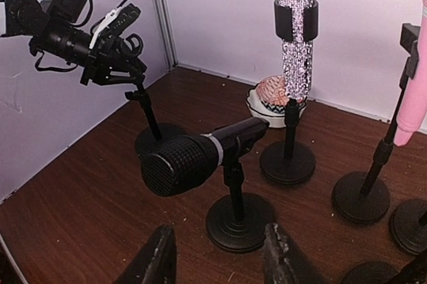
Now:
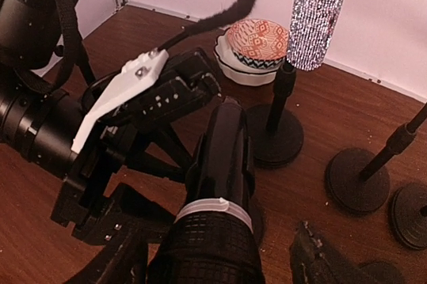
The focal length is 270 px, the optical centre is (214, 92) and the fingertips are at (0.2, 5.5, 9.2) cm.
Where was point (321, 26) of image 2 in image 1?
[298, 67]
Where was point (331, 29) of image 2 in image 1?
[307, 69]
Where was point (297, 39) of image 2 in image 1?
[287, 78]
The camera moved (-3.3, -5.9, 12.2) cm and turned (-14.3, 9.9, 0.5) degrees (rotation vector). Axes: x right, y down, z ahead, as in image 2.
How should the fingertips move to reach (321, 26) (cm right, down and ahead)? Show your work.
Match in image 1: (298, 67)
Lens distortion: noticeable, but triangulation still works here
Without the rotation = (298, 67) rotated by (14.3, -9.9, -0.5) degrees = (251, -2)
Shift in x = 251 − 321 = -70 px
Pixels from centre = 251 − 214 = 37 px
Depth = (focal length × move right − pixels from centre × move ahead) / shift = (270 × (-3.3) − 37 × 12.2) / (-70) = (-891 − 451.4) / (-70) = -1342.4 / (-70) = 19.2 cm
Right of the camera ≈ 8.1 cm
Down from the camera ≈ -5.0 cm
From the fingertips = (right, down, depth) − fingertips = (8.1, -5.0, 19.2) − (0.2, 5.5, 9.2) = (7.9, -10.5, 10.0) cm
Is that point where the fingertips would close? no
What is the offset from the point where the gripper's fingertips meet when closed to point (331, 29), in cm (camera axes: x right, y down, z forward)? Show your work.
Match in image 1: (307, 69)
Lens distortion: noticeable, but triangulation still works here
Without the rotation = (307, 69) rotated by (14.3, -9.9, -0.5) degrees = (260, 0)
Shift in x = 260 − 331 = -71 px
Pixels from centre = 260 − 214 = 46 px
Depth = (focal length × move right − pixels from centre × move ahead) / shift = (270 × (-3.3) − 46 × 12.2) / (-71) = (-891 − 561.2) / (-71) = -1452.2 / (-71) = 20.5 cm
Right of the camera ≈ 9.6 cm
Down from the camera ≈ -5.2 cm
From the fingertips = (right, down, depth) − fingertips = (9.6, -5.2, 20.5) − (0.2, 5.5, 9.2) = (9.4, -10.7, 11.3) cm
Is that point where the fingertips would close? no
